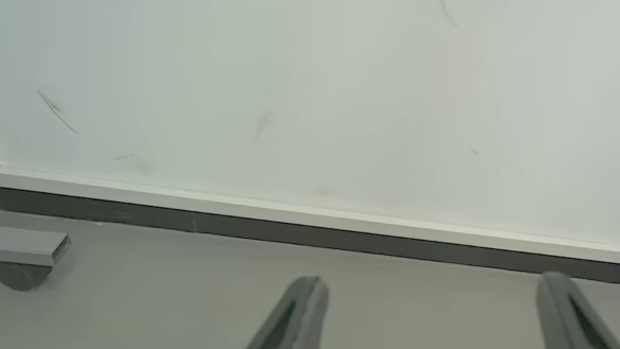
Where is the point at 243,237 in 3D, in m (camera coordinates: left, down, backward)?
(0.099, 0.098, -0.829)

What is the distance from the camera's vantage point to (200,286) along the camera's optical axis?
2.443 ft

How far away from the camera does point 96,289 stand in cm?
74.1

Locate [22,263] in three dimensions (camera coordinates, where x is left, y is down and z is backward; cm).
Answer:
(35.2, 11.4, -71.0)

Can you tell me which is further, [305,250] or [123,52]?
[305,250]

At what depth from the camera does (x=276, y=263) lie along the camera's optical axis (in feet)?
2.567

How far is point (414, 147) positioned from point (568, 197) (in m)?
0.238

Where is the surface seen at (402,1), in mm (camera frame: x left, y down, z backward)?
(-107, -196, -611)

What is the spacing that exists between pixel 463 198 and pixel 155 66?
1.433 feet

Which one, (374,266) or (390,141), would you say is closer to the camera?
(390,141)

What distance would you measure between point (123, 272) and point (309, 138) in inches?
12.49

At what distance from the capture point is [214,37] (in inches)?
26.72

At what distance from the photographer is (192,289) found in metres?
0.741

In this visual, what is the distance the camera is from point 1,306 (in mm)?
714

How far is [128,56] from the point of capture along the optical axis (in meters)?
0.713

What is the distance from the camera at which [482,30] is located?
0.607 metres

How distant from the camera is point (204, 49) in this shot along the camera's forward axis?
2.265 ft

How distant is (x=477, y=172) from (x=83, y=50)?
0.521m

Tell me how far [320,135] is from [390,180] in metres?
0.116

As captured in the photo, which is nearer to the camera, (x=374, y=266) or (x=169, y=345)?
(x=169, y=345)
